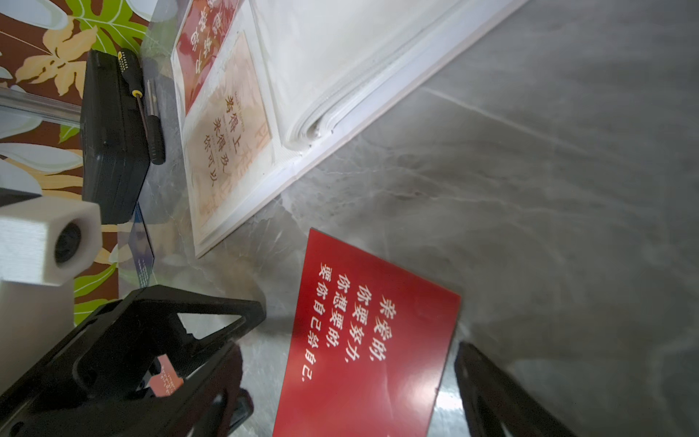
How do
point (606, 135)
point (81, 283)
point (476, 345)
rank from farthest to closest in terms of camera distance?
1. point (81, 283)
2. point (476, 345)
3. point (606, 135)

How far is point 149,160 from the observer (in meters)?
0.397

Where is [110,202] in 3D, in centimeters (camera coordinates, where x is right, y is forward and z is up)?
(-41.0, 42.2, 2.4)

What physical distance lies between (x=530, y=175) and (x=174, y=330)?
0.222m

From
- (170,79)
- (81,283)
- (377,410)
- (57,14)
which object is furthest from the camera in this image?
(81,283)

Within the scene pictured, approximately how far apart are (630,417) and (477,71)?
0.374 ft

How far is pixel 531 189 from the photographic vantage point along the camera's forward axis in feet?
0.279

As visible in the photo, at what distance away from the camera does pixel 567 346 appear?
0.079m

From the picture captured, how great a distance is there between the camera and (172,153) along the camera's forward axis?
0.332 metres

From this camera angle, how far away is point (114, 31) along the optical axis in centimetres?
45.1

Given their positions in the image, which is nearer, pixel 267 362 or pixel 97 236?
pixel 97 236

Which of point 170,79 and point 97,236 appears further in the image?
point 170,79

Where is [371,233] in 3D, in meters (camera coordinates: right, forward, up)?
(0.012, 0.127, -0.008)

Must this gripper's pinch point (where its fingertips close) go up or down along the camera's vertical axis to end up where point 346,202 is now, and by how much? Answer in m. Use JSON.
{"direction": "up", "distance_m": 0.059}

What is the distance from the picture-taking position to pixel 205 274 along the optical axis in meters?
0.256

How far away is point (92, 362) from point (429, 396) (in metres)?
0.167

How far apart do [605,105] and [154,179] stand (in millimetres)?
488

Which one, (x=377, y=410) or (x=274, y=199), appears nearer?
(x=377, y=410)

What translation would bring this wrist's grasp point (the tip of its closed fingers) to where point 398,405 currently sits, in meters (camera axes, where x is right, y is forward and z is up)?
(0.023, 0.020, -0.032)

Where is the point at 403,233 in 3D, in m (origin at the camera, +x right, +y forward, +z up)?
(0.026, 0.115, -0.007)

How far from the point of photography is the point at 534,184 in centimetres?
8.4

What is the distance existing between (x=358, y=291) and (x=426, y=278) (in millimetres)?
39

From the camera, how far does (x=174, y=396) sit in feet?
0.219

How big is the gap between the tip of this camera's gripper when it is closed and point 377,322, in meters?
0.032

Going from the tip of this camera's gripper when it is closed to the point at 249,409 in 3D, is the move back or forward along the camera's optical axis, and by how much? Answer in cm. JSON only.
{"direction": "forward", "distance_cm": 2.7}

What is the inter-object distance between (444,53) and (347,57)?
0.135 ft

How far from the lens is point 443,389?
0.103 meters
